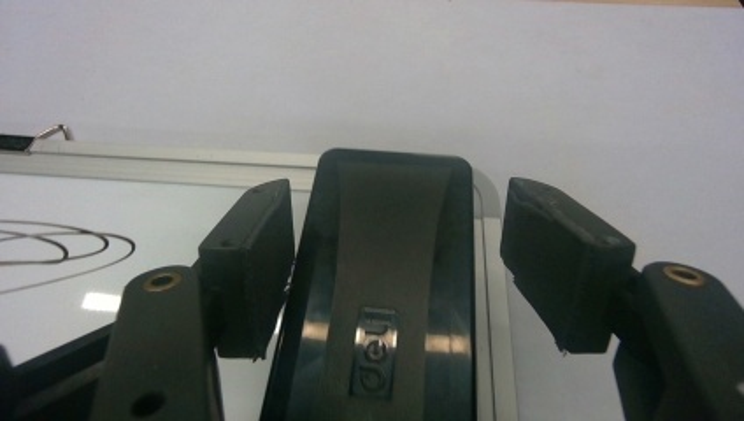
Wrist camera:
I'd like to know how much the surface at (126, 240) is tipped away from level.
2 deg

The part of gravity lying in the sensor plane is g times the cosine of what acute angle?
59 deg

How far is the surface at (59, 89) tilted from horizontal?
0 deg

